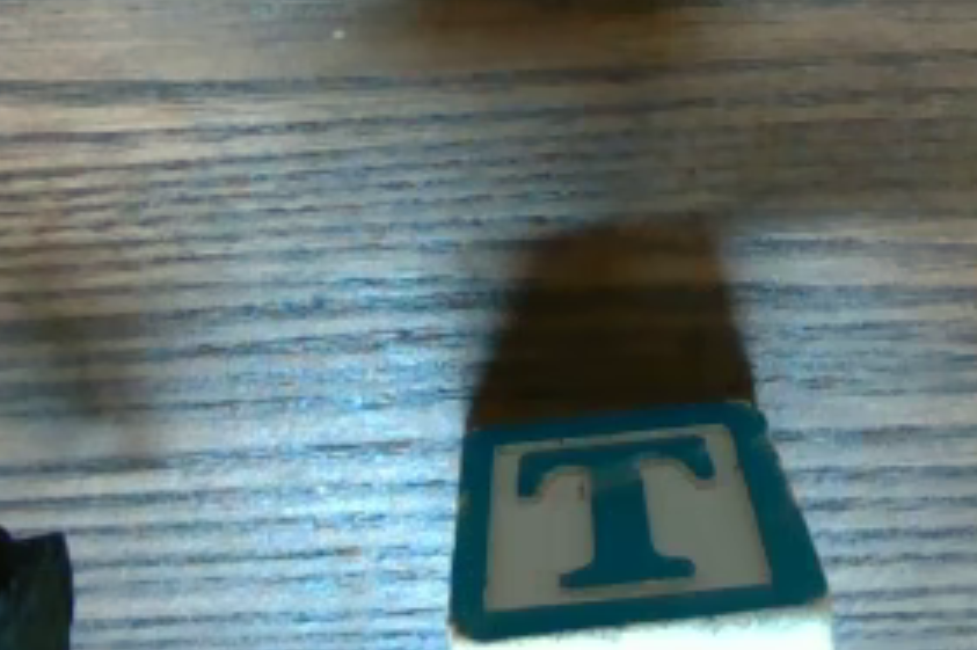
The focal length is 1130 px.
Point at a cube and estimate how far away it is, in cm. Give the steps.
Location: (641, 606)
Endpoints: (453, 611), (829, 611)
Size in pixels = 829 - 453 = 376 px
Actual size ≈ 2.9 cm
Distance = focal length · actual size / size in pixels = 1130 · 2.9 / 376 = 8.7 cm
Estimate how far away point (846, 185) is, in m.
0.10
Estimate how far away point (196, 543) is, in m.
0.12
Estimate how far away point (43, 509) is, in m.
0.11
